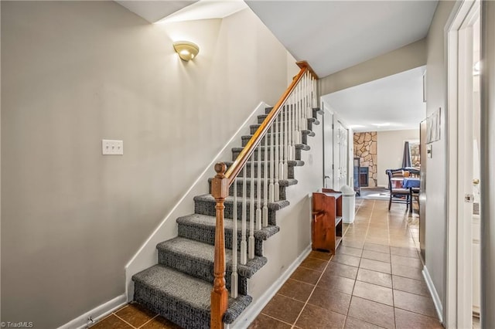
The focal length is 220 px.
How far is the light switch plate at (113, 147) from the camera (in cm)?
179.2
